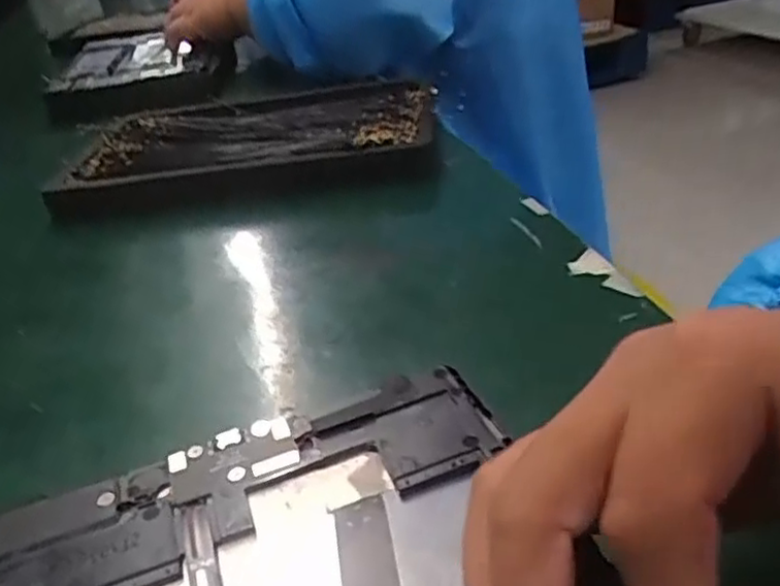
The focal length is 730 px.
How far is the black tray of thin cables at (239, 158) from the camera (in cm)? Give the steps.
Edges: (43, 189), (436, 131)
Actual span: about 27.1 cm
Span in pixels = sqrt((436 - 43)^2 + (189 - 131)^2) = 397 px
Depth = focal length * actual span / span in pixels = 730 * 27.1 / 397 = 49.8 cm
